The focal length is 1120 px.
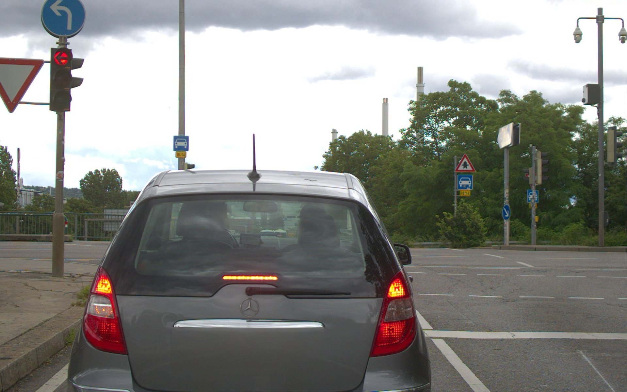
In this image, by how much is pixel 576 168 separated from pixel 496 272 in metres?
33.2

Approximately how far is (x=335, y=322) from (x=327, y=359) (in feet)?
0.56

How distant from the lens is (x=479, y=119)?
72464 mm

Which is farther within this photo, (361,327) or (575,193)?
(575,193)

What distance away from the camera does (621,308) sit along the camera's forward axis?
14.8 meters

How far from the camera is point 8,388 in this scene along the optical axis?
7.54 metres

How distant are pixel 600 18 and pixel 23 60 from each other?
1846 cm

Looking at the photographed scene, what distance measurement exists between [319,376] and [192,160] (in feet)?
136

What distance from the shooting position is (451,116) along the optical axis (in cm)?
7259

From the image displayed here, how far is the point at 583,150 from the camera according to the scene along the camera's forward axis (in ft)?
179

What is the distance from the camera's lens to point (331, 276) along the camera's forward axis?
522 centimetres

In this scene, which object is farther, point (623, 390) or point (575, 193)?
point (575, 193)

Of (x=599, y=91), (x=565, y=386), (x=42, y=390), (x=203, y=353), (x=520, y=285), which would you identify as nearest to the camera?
(x=203, y=353)

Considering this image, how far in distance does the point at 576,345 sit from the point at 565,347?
143mm

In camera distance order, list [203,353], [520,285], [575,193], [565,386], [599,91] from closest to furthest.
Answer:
1. [203,353]
2. [565,386]
3. [520,285]
4. [599,91]
5. [575,193]

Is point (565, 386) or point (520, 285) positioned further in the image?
point (520, 285)

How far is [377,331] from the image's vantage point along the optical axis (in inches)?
201

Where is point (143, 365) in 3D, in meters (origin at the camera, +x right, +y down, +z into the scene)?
(-0.76, 0.78, 5.07)

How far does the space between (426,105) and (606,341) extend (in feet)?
216

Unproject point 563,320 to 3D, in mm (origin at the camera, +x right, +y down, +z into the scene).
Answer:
(2900, 1471, 12873)

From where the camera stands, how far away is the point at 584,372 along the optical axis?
927cm

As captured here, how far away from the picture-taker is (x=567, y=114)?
56.9 m

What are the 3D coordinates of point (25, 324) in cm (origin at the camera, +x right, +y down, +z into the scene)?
(-262, 120, 1026)
